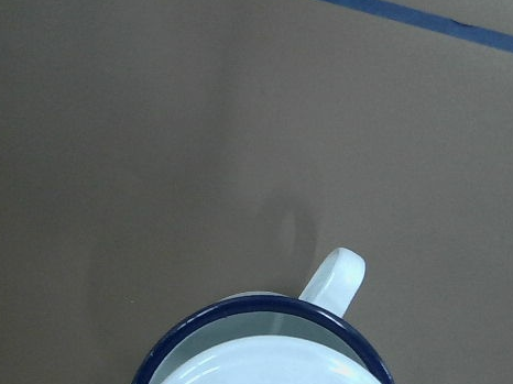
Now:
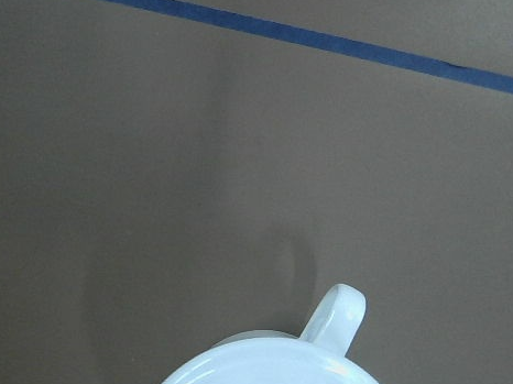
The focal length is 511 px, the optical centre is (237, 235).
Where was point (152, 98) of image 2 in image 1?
[160, 45]
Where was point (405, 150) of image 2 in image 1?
[409, 106]
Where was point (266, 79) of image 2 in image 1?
[275, 31]
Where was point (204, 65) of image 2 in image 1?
[213, 14]
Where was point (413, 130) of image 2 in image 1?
[418, 86]
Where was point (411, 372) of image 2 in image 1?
[405, 324]
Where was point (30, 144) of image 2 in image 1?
[38, 87]
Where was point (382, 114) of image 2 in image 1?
[388, 70]
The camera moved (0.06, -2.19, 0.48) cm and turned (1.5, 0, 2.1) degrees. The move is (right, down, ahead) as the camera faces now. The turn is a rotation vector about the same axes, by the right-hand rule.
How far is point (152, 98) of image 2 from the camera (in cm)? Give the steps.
Match in image 1: (160, 45)
Lens distortion: small
With the camera's turn undone = (160, 45) rotated by (-1.5, 0, -2.1) degrees = (154, 63)
Shift in y = 63 - 98 = -35 px
Pixels from centre = 63 - 235 = -172 px
Depth = (focal length · move down - pixels from centre · move ahead) / shift = (511 · (-2.19) - (-172) · 0.48) / (-35) = (-1119.09 - (-82.56)) / (-35) = -1036.53 / (-35) = 29.6 cm
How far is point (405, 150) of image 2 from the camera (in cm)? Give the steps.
Match in image 1: (409, 106)
Lens distortion: small
With the camera's turn undone = (409, 106) rotated by (-1.5, 0, -2.1) degrees = (403, 114)
Shift in y = 114 - 150 = -36 px
Pixels from centre = 114 - 235 = -121 px
Depth = (focal length · move down - pixels from centre · move ahead) / shift = (511 · (-2.19) - (-121) · 0.48) / (-36) = (-1119.09 - (-58.08)) / (-36) = -1061.01 / (-36) = 29.5 cm
